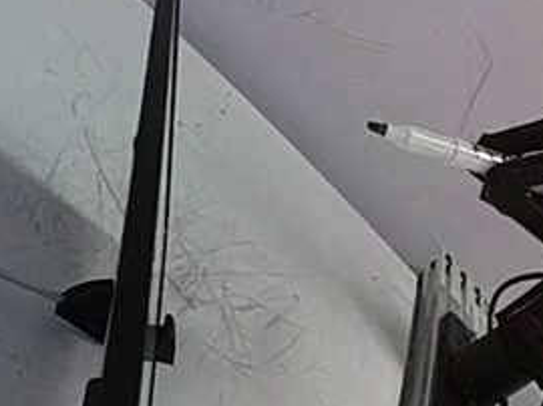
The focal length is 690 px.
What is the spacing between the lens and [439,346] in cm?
64.9

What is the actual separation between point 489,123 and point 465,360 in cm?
25.9

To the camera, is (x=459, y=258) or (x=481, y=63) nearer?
(x=481, y=63)

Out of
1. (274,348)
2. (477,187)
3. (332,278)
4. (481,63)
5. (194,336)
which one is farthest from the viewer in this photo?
(477,187)

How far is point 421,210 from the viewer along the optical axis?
77.9 cm

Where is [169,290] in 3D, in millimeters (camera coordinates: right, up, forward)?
(-66, -58, 445)

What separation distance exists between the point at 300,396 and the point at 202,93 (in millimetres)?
329

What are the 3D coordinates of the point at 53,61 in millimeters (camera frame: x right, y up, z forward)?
(-173, 114, 520)

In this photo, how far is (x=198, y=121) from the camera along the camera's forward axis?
2.053 ft

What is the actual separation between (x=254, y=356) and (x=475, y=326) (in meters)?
0.38

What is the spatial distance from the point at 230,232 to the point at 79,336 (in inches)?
8.04

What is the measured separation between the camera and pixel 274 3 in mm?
742

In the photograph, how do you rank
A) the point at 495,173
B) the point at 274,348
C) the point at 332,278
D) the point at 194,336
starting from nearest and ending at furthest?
the point at 495,173 → the point at 194,336 → the point at 274,348 → the point at 332,278

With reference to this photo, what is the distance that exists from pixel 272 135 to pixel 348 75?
111 mm

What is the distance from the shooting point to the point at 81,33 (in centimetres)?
58.3

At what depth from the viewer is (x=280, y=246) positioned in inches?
23.11

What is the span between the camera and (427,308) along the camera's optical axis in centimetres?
71.4

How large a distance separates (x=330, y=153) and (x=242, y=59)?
0.15 m

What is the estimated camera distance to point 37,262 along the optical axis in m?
0.37

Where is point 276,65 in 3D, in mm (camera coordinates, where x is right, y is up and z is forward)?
(8, 154, 764)

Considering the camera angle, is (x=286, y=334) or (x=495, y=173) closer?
(x=495, y=173)

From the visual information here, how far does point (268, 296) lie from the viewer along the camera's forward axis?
527 millimetres
